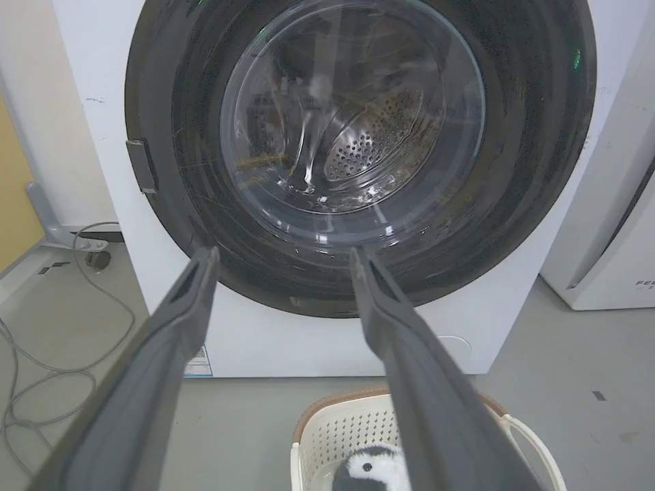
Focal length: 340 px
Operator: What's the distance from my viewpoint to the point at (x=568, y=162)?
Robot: 37.8 cm.
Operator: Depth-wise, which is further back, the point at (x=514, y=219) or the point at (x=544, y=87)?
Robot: The point at (x=514, y=219).
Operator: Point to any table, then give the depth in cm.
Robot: No table visible.
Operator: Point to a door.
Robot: (x=540, y=170)
